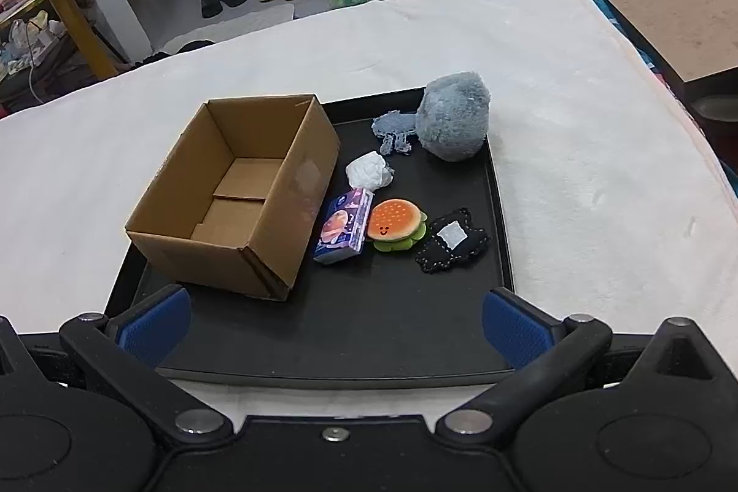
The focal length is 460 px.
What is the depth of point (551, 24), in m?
0.618
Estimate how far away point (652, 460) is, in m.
0.040
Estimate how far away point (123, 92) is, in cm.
88.3
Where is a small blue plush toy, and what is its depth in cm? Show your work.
Location: (454, 110)
Edge pixels: (452, 74), (452, 161)
Apparent size = 161 - 74 = 87 px
Physical size: about 8.9 cm
Depth = focal length * physical size / apparent size = 460 * 8.9 / 87 = 47.1 cm
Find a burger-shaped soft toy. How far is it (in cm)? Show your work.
Location: (396, 224)
Edge pixels: (368, 225), (425, 225)
Apparent size = 425 - 368 = 57 px
Physical size: about 5.4 cm
Depth = focal length * physical size / apparent size = 460 * 5.4 / 57 = 43.6 cm
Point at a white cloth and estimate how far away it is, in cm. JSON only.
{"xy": [628, 227], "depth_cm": 37.3}
